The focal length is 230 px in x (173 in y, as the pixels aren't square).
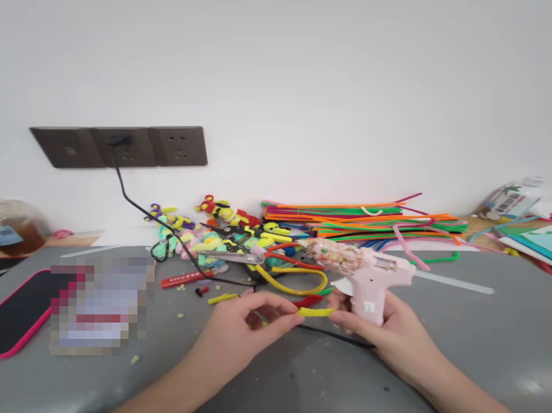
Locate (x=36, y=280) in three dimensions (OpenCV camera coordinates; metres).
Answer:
(-0.359, 0.147, 0.304)

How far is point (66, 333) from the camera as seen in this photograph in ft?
0.79

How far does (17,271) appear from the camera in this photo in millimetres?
330

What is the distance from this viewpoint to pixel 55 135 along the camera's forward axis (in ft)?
1.05

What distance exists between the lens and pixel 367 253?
237mm

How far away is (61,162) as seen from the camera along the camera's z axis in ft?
1.13

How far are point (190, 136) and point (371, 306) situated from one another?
38.3 cm

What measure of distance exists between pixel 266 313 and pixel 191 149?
33.7cm

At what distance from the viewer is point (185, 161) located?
38.5 centimetres

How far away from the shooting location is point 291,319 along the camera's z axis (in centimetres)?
22.8

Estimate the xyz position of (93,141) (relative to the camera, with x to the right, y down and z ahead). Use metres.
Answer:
(-0.287, -0.135, 0.336)

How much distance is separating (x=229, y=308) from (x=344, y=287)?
122 mm

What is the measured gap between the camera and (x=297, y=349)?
26.1 centimetres

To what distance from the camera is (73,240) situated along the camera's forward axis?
0.44 metres

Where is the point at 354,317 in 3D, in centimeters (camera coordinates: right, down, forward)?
(7.5, 14.5, 23.4)

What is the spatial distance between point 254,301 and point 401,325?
0.471 ft

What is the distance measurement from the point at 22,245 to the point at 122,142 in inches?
13.55

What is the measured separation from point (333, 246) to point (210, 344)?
16.8 centimetres
